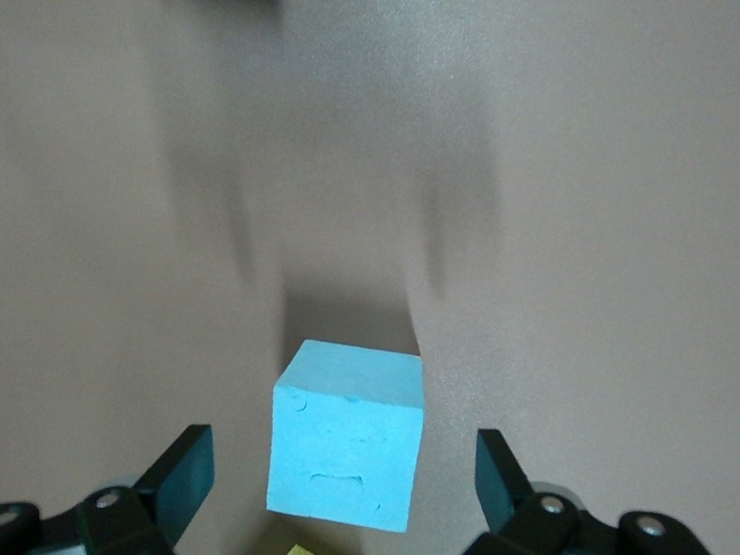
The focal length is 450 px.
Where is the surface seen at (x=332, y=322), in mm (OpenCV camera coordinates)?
(-21, 21, 234)

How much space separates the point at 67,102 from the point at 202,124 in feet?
0.23

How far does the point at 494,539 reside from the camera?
86 millimetres

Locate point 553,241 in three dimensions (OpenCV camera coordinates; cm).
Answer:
(8.6, -2.0, 21.5)

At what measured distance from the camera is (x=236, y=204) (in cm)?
22.5

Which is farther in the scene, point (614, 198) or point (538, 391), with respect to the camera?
point (538, 391)

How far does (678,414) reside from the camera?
0.747ft

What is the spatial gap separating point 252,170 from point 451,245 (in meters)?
0.10

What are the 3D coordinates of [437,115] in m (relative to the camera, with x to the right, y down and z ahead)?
(0.030, -0.078, 0.208)

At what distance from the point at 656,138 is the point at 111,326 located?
11.43 inches

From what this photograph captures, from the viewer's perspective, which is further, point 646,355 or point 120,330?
point 120,330

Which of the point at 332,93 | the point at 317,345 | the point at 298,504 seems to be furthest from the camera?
the point at 317,345

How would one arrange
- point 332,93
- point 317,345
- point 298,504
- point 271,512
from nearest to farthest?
point 298,504 < point 332,93 < point 317,345 < point 271,512

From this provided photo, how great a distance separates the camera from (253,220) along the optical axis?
226 millimetres

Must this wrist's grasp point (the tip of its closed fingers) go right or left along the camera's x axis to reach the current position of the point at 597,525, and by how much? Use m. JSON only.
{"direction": "right", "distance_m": 0.063}

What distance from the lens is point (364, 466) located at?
18.4 centimetres

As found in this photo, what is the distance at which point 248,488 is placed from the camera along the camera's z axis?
260mm

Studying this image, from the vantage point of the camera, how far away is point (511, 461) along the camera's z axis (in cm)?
12.7

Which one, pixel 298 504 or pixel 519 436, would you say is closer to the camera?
pixel 298 504

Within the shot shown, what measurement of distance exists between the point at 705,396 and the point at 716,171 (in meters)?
0.11

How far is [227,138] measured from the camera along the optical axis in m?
0.22

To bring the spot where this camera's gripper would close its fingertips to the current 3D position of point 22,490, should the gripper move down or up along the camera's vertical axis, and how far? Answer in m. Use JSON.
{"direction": "down", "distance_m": 0.066}

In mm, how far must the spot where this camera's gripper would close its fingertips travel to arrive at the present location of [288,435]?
31

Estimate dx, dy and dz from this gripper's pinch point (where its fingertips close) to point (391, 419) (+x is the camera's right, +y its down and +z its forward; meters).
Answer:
(0.017, -0.008, 0.014)

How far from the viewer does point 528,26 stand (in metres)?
0.20

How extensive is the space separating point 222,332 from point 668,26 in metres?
0.26

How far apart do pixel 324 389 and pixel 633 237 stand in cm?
16.0
